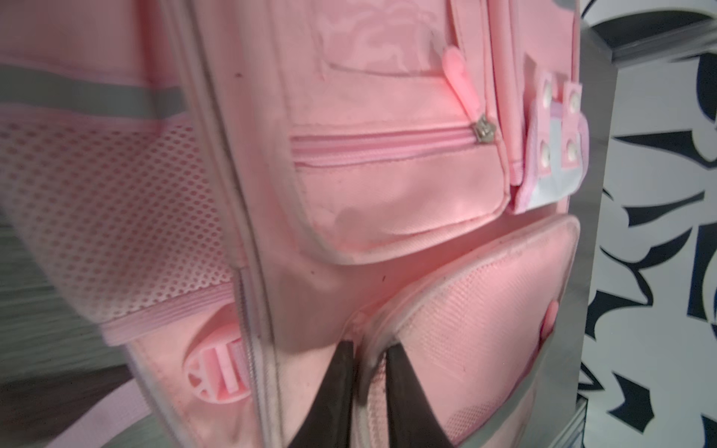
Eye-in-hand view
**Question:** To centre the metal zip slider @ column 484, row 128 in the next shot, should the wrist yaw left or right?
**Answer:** right

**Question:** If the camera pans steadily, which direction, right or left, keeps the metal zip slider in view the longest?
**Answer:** right

